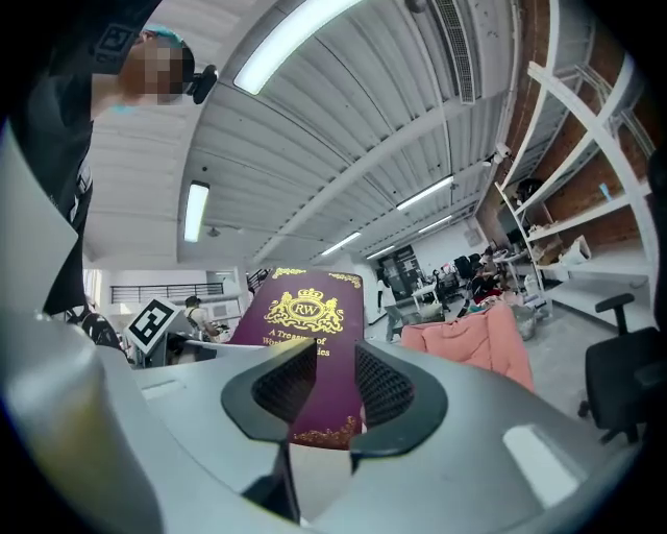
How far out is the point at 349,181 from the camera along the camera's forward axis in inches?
85.35

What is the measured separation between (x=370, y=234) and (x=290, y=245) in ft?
8.168

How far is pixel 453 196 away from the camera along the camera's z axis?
12.703 ft

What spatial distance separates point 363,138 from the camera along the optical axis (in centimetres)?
168.4

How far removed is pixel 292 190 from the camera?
227.4 centimetres

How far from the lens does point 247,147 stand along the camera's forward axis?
4.486 ft

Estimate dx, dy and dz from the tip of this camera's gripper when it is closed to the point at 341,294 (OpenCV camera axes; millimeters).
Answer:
(15, -10, 117)

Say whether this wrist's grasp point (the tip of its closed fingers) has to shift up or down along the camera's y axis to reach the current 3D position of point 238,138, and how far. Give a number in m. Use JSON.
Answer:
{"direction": "up", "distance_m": 1.364}

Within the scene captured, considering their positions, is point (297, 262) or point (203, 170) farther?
point (297, 262)

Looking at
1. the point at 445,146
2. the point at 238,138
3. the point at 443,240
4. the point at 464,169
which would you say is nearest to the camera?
the point at 238,138

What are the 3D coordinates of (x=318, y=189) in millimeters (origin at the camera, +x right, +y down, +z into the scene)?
(-280, -1235, 2429)

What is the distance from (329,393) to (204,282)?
433.3 centimetres

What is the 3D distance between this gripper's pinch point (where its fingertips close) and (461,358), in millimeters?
966

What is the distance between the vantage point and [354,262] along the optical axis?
216.76 inches

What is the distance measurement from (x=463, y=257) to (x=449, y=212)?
1.566 m

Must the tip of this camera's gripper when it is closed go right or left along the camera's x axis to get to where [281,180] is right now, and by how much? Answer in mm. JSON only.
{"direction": "left", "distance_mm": 754}

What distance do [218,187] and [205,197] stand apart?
475 mm

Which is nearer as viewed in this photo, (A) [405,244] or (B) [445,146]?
(B) [445,146]

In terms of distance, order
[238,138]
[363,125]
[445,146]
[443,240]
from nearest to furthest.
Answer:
1. [238,138]
2. [363,125]
3. [445,146]
4. [443,240]

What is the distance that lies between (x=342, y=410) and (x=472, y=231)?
21.884ft

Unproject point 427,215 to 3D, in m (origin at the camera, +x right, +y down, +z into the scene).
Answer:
(3.141, -1.678, 4.793)

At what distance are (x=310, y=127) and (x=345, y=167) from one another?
0.852 m

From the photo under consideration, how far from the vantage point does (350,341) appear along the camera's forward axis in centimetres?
16.8

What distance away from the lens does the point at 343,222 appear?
12.544ft

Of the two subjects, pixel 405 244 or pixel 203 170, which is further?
pixel 405 244

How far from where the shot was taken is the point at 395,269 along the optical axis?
5393 millimetres

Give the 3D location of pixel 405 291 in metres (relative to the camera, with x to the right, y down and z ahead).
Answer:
(2.443, 0.933, 5.160)
